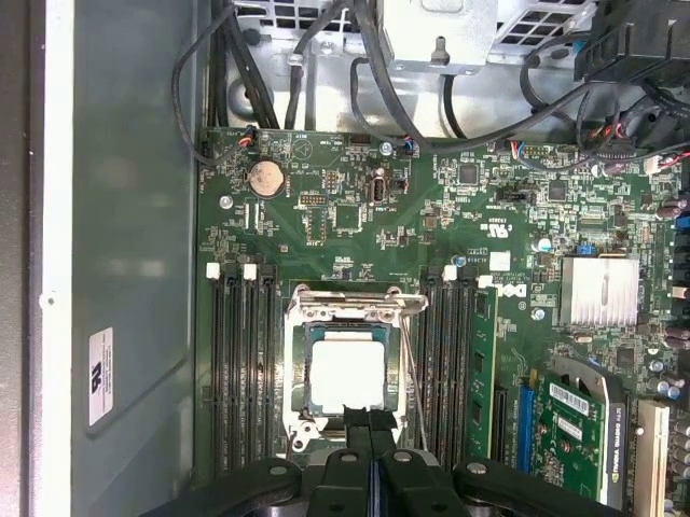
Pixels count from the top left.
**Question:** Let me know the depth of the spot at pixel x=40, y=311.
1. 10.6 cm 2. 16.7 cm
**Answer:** 1

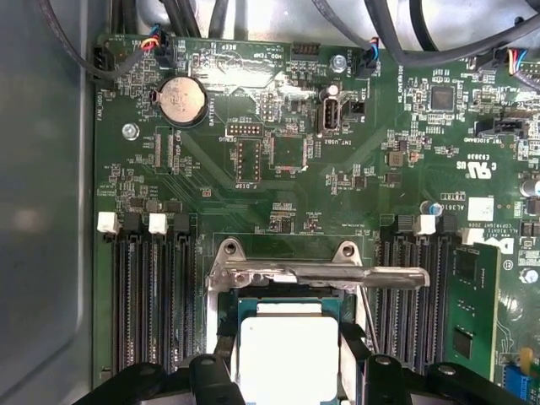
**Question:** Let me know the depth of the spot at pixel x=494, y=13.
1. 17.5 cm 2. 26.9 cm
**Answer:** 1

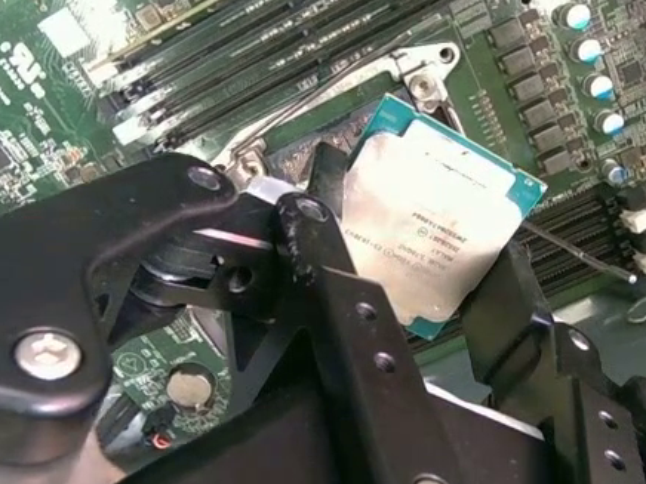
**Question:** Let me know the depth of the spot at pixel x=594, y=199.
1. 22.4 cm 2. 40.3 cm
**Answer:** 1

